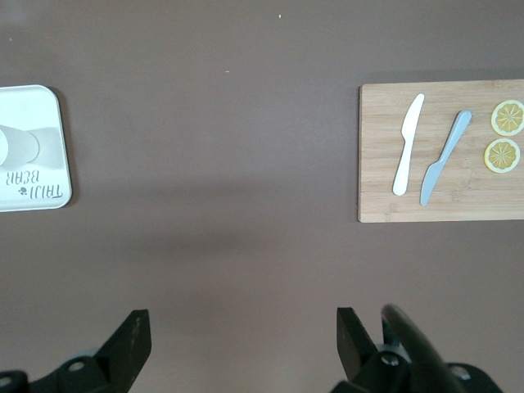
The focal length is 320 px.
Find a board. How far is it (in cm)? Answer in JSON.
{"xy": [470, 192], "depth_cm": 54.9}
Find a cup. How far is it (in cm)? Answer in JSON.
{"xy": [19, 145], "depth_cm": 56.9}
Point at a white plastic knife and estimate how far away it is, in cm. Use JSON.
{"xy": [413, 112], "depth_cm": 52.9}
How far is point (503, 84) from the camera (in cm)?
52.2
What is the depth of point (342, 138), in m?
0.55
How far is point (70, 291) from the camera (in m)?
0.61
